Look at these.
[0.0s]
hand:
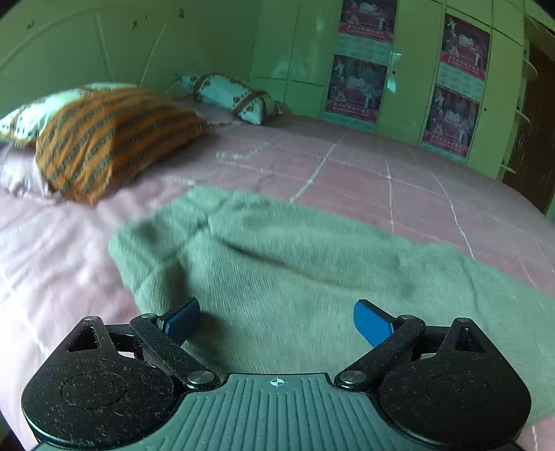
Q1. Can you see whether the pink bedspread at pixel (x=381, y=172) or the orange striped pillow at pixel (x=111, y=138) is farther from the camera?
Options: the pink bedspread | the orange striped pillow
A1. the pink bedspread

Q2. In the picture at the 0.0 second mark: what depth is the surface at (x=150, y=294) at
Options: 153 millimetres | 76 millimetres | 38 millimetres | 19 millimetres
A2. 153 millimetres

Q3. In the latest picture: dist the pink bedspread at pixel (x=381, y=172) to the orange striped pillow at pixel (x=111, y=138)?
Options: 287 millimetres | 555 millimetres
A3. 555 millimetres

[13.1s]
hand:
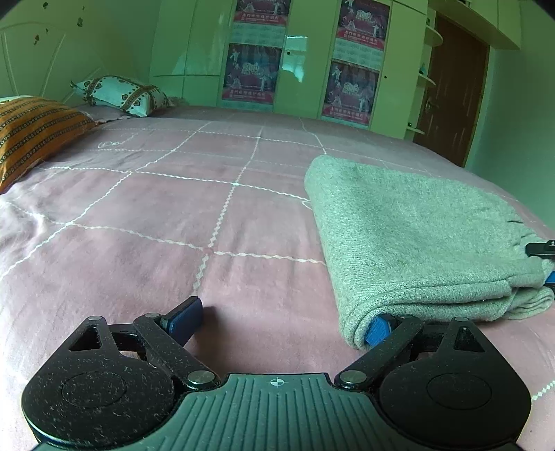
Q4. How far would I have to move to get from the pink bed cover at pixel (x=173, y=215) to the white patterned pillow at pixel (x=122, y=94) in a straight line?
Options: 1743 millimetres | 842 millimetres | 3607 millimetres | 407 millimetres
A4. 842 millimetres

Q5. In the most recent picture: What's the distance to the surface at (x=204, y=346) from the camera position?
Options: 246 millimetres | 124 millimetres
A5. 124 millimetres

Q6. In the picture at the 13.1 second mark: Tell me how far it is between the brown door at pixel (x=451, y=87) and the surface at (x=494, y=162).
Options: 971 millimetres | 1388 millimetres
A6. 971 millimetres

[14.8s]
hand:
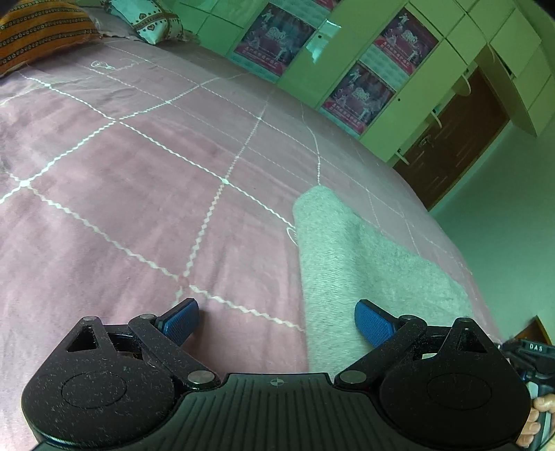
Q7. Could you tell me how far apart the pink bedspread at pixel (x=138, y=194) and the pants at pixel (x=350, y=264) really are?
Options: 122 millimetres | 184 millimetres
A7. 184 millimetres

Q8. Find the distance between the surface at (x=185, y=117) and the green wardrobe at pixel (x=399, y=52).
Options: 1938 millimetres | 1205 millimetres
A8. 1938 millimetres

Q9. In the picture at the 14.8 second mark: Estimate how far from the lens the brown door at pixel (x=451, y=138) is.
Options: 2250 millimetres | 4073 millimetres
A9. 2250 millimetres

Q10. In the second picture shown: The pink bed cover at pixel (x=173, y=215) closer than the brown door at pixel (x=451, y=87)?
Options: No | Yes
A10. Yes

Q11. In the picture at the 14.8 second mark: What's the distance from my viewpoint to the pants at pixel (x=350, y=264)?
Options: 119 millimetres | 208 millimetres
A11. 208 millimetres

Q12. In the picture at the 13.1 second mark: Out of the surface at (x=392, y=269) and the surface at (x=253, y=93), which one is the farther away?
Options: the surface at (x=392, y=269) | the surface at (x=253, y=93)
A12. the surface at (x=253, y=93)

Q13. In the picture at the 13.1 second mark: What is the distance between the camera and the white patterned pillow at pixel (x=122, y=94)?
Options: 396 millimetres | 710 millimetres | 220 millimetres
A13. 710 millimetres

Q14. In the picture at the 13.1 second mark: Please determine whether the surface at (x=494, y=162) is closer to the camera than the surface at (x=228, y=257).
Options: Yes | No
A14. No

